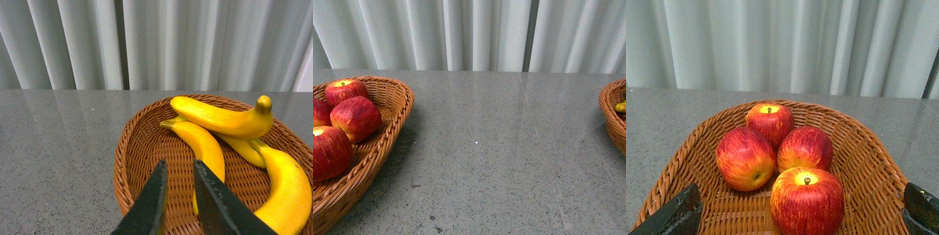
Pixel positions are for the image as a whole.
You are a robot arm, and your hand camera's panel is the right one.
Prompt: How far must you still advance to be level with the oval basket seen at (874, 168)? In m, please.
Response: 0.142 m

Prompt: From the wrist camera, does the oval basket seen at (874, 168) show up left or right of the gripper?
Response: right

